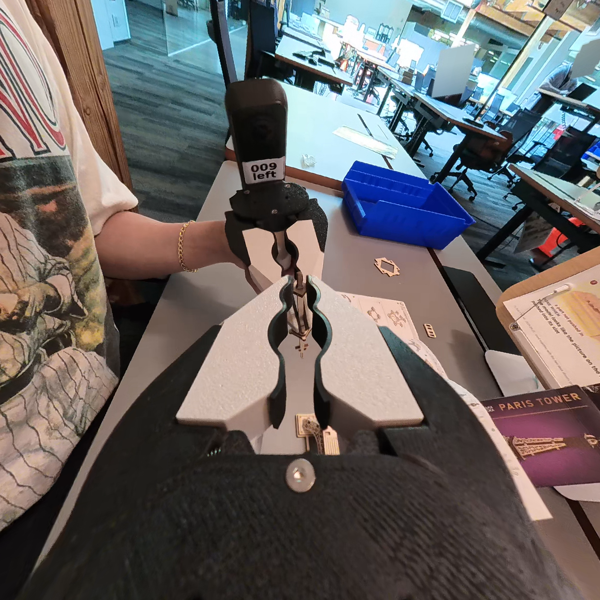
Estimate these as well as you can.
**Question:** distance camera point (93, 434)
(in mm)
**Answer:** Depth: 283 mm.

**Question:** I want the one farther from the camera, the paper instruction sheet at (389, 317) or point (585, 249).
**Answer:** Probably point (585, 249).

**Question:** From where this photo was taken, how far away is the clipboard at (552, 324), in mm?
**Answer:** It's 355 mm away.

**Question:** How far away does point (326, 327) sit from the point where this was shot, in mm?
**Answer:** It's 95 mm away.

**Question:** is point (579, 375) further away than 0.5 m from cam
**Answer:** no

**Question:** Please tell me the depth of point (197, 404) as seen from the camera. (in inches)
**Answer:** That's 2.6 in.

